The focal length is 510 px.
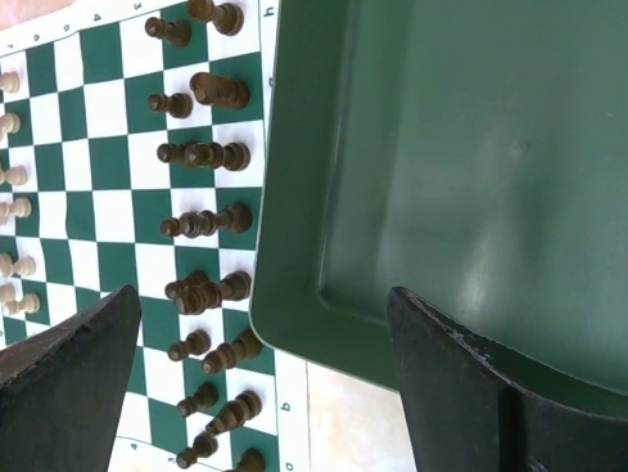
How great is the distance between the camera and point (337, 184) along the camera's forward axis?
261 mm

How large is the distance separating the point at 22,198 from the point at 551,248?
381 millimetres

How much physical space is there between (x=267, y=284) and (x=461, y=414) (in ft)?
0.47

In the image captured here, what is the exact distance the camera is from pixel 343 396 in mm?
276

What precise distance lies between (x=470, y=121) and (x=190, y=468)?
0.28 m

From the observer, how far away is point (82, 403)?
3.94 inches

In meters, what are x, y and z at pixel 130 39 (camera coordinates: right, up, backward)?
(-0.120, 0.129, -0.318)

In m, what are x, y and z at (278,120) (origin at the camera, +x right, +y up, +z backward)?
(-0.015, 0.049, -0.212)

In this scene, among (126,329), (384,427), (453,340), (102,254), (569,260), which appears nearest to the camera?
(453,340)

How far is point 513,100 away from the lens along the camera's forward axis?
0.716ft

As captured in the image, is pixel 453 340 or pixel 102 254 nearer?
pixel 453 340

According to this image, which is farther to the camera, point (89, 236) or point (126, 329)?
point (89, 236)

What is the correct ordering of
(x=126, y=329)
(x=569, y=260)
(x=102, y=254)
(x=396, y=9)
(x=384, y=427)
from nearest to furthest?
(x=126, y=329), (x=569, y=260), (x=396, y=9), (x=384, y=427), (x=102, y=254)

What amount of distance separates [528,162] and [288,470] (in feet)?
0.71

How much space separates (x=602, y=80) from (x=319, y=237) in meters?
0.14

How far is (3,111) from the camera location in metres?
0.40

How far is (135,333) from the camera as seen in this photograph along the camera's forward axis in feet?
0.46

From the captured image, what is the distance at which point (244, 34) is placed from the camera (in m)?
0.28

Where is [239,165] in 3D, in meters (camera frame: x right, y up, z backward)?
(-0.042, 0.040, -0.282)

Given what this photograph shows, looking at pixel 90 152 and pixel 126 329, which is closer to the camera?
pixel 126 329

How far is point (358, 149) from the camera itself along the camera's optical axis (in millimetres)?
254

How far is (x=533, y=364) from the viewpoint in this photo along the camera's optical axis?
0.313 ft

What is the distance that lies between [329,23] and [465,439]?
196 millimetres
